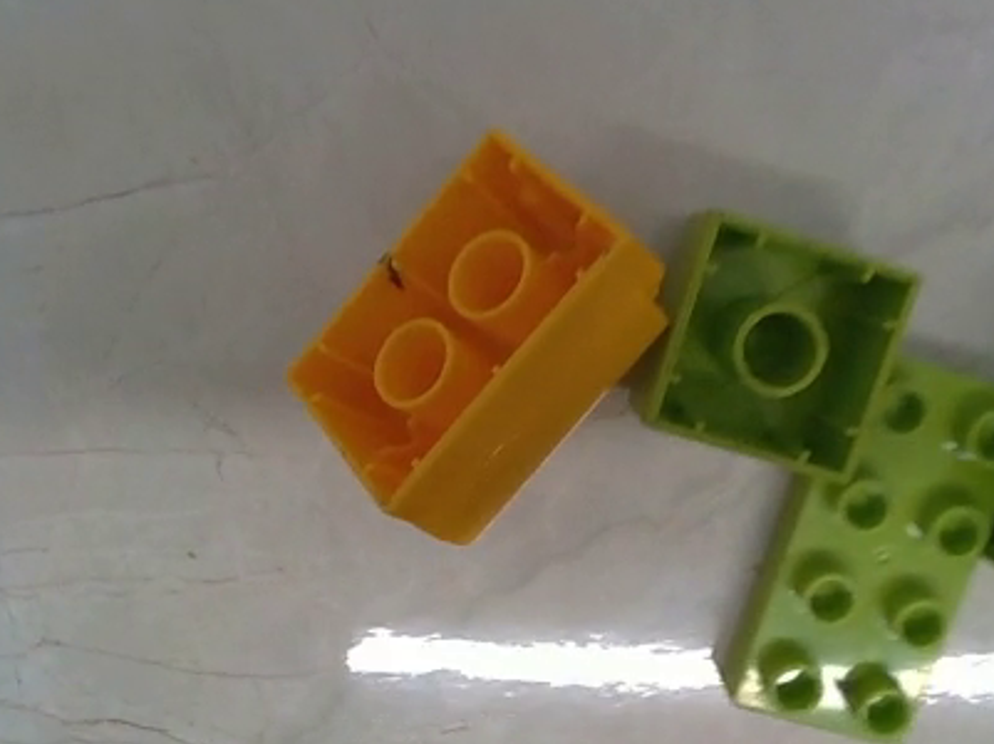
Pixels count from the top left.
Query: From the camera's view, the space between the yellow-orange lego near (506,311) and the green brick near (777,348) lies on which side of the yellow-orange lego near (506,311), left or right?
Result: Right.
Query: Panning a tight window horizontally from the yellow-orange lego near (506,311) toward the green brick near (777,348): is that a pan to the right or left?
Result: Right.
